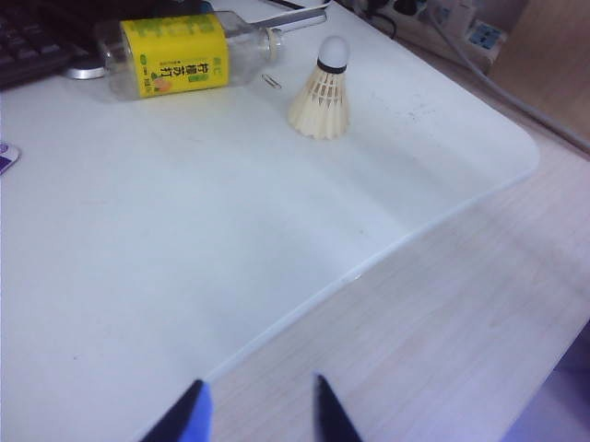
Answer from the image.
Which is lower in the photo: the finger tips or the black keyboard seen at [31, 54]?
the finger tips
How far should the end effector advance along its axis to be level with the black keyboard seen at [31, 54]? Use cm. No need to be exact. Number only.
32
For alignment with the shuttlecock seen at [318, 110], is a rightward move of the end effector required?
yes
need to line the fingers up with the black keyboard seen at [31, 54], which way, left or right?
left
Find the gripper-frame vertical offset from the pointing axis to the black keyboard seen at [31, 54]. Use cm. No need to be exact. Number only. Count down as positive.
-3
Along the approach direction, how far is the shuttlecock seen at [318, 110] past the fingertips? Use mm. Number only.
320
